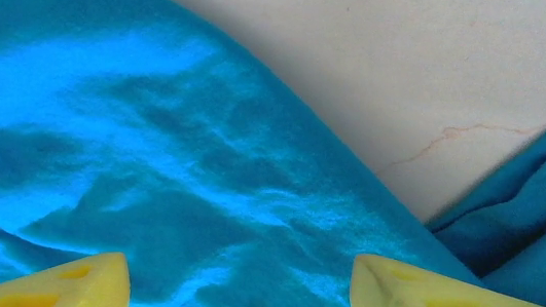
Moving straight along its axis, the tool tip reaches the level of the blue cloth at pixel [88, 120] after 70 millimetres.
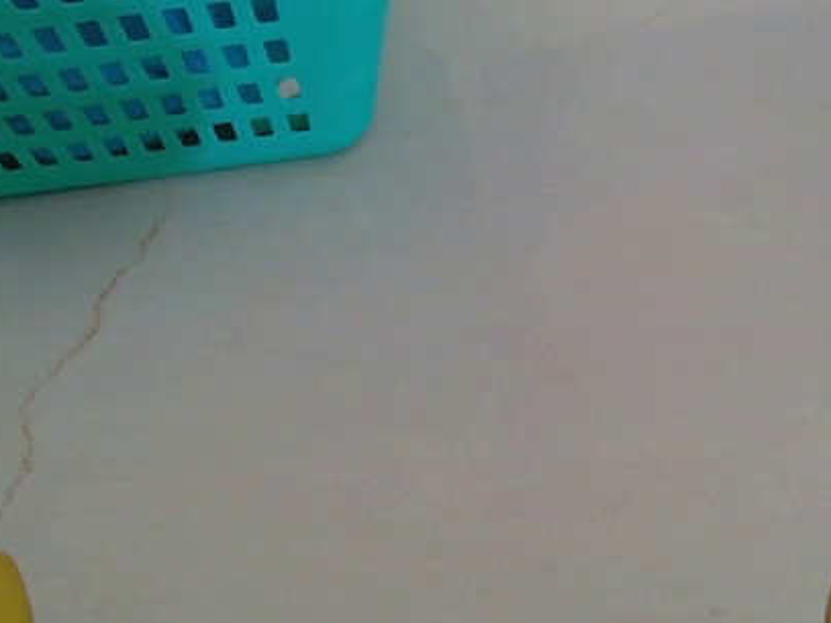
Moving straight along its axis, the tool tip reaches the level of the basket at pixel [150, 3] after 121 millimetres.
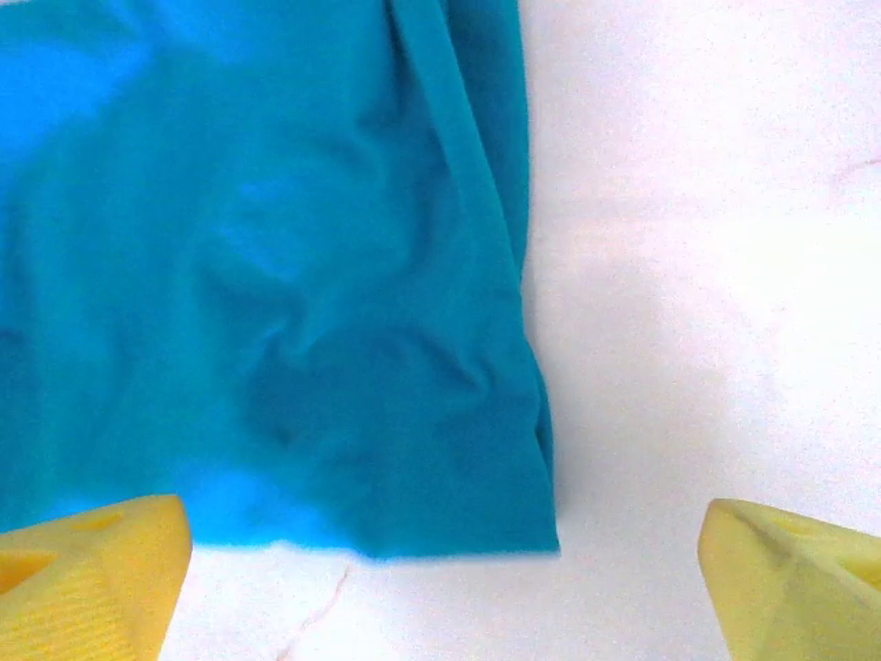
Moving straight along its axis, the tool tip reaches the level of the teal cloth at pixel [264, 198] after 102 millimetres.
